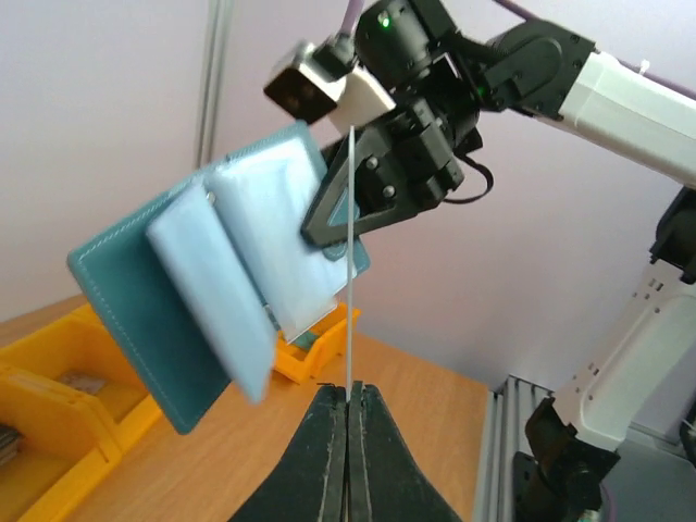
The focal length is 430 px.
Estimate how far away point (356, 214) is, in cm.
27.0
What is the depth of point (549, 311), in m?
0.743
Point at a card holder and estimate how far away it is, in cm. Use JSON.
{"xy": [187, 236], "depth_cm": 18.0}
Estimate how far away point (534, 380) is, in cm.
78.8
